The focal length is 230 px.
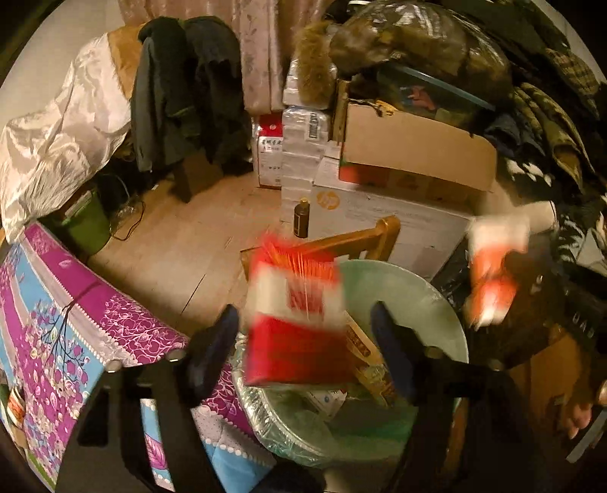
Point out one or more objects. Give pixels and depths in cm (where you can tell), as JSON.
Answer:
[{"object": "green bin", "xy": [417, 300], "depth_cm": 29.4}, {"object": "red cigarette pack", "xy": [296, 322]}]

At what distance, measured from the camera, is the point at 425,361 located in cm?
7.0

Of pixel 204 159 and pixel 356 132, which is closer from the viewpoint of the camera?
pixel 356 132

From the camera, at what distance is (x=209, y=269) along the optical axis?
94.2cm

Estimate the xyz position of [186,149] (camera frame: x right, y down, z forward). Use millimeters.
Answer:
(-567, -485, 928)

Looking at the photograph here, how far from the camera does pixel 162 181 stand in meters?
1.36

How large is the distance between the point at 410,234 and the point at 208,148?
3.536 feet

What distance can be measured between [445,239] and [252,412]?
0.69 metres

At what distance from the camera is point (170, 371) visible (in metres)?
0.06

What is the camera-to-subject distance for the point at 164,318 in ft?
2.53

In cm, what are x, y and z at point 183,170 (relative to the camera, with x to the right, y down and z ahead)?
(-68.3, -45.4, 111.2)

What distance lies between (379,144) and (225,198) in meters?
1.03

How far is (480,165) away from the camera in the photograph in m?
0.41

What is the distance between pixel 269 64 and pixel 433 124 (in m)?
0.80

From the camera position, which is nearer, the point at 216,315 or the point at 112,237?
the point at 216,315

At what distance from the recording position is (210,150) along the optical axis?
1120mm

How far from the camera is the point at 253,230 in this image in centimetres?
110.9

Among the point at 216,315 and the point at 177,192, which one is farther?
the point at 177,192
